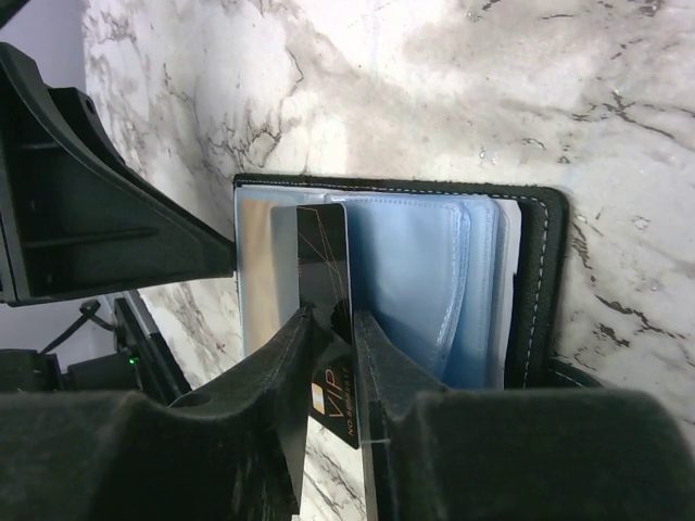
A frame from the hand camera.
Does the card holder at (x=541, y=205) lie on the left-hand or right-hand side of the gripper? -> Right.
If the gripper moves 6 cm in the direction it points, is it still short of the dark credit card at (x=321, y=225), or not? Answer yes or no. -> No.
